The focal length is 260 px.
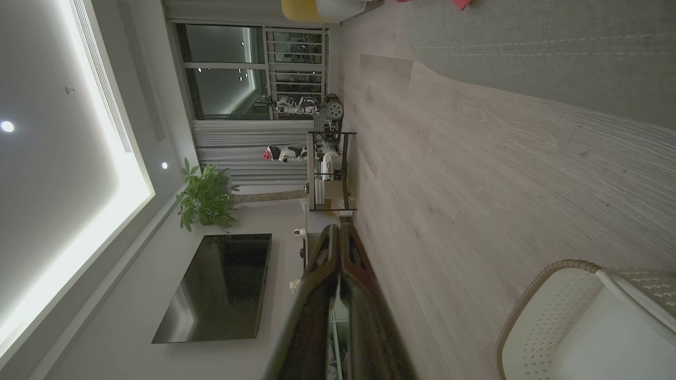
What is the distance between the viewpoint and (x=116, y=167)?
3.09m

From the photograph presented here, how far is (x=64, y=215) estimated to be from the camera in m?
2.40

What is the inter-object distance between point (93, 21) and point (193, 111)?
5.151ft

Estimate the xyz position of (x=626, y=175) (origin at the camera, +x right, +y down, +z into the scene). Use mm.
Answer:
(445, -23, 393)

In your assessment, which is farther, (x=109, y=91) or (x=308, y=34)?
(x=308, y=34)

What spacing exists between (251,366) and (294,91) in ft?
11.35

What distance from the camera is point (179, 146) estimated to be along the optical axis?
405.1 centimetres

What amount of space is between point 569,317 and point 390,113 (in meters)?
1.29

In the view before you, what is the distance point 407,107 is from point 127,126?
3.40 meters

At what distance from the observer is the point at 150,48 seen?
3.42 m

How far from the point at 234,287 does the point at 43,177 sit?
196.8 cm

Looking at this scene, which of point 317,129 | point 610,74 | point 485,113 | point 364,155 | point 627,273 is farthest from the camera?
point 317,129

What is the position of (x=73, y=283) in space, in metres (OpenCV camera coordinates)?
(-2.307, 0.815, 2.228)

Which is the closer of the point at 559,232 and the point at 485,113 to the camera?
the point at 559,232

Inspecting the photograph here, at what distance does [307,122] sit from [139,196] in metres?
2.41

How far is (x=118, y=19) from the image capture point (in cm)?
306.8

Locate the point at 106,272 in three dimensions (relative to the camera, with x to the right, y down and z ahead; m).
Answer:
(-2.306, 0.822, 2.585)

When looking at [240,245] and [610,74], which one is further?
[240,245]

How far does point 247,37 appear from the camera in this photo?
3.67m

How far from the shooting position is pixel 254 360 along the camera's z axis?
1843 mm

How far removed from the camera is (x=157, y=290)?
246.0cm

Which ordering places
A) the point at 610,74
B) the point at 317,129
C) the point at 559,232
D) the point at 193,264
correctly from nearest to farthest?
the point at 610,74 < the point at 559,232 < the point at 193,264 < the point at 317,129

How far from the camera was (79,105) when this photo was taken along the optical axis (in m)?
2.65
